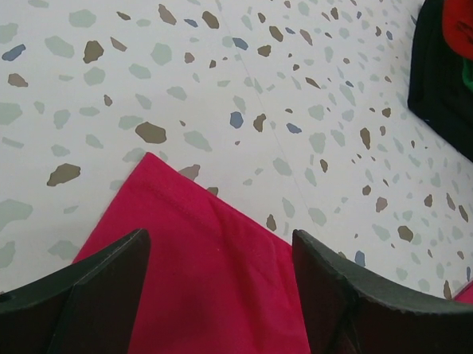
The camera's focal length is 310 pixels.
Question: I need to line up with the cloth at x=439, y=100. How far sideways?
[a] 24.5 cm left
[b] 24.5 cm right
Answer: b

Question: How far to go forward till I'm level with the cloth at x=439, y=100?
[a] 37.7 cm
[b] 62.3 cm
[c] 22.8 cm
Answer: c

